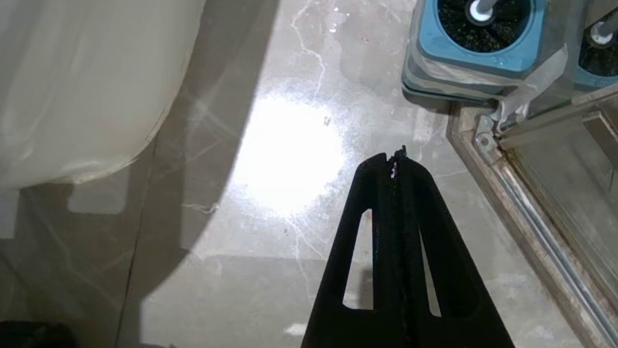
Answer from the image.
1. Can you tell me whether the spot at x=392, y=135 or the spot at x=611, y=93 is closer to the camera? Tell me briefly.
The spot at x=611, y=93 is the nearer one.
2. I'd like the distance from the camera to the spot at x=290, y=270. [mm] Tell me briefly.
Depth: 547 millimeters.
3. Estimate the camera's range to the spot at x=466, y=52. [mm] Tell me briefly.
383 millimeters from the camera.
4. Which one's nearer, the spot at x=474, y=38 or the spot at x=261, y=182? Tell me briefly.
Should be the spot at x=474, y=38.
5. What's the depth to the spot at x=58, y=239? [mm] Tell me briefly.
Somewhere near 568 millimeters.
6. Judging from the image, how far is the spot at x=58, y=239 from the spot at x=474, y=38? [mm] Tell me briefly.
Approximately 506 millimeters.
